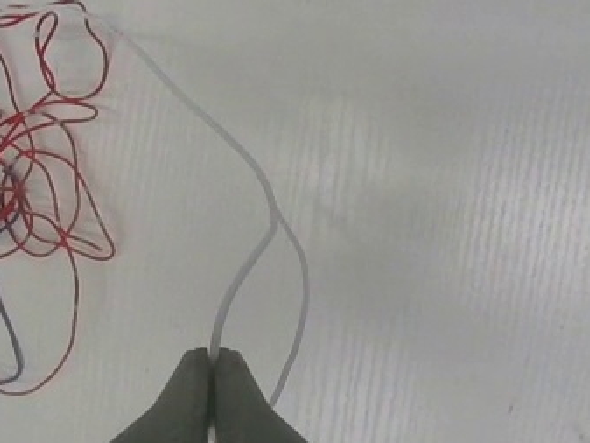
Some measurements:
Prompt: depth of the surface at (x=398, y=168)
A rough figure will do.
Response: roughly 28 cm

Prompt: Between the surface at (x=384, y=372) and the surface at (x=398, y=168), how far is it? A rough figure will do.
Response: roughly 8 cm

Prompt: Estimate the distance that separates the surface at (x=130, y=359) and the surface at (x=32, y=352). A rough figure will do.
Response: roughly 5 cm

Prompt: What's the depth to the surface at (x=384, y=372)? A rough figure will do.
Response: roughly 28 cm

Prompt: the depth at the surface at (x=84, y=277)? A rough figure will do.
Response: roughly 30 cm

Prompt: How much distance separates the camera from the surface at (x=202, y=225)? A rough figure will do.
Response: roughly 29 cm

